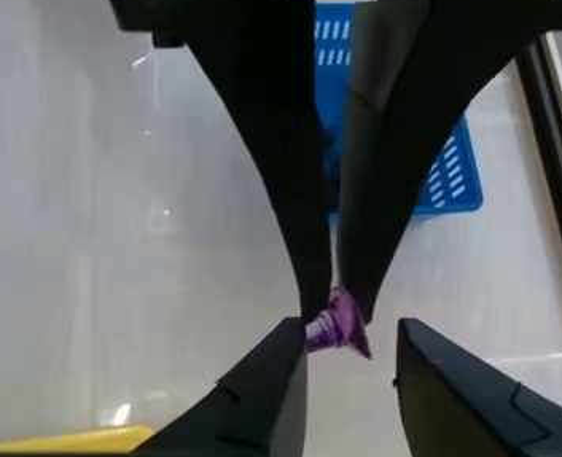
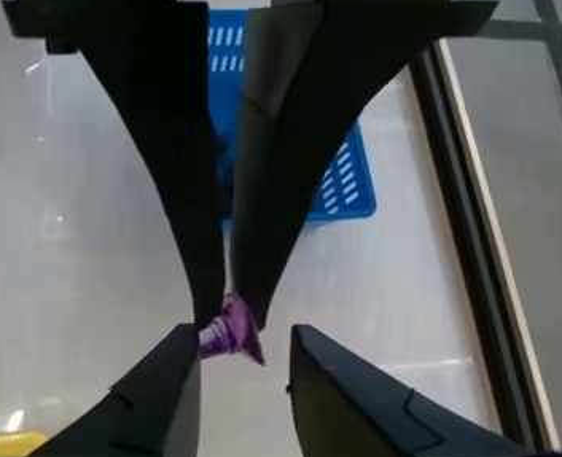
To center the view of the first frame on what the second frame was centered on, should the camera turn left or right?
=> right
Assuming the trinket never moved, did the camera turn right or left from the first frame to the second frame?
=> right
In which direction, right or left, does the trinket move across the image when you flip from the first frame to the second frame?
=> left
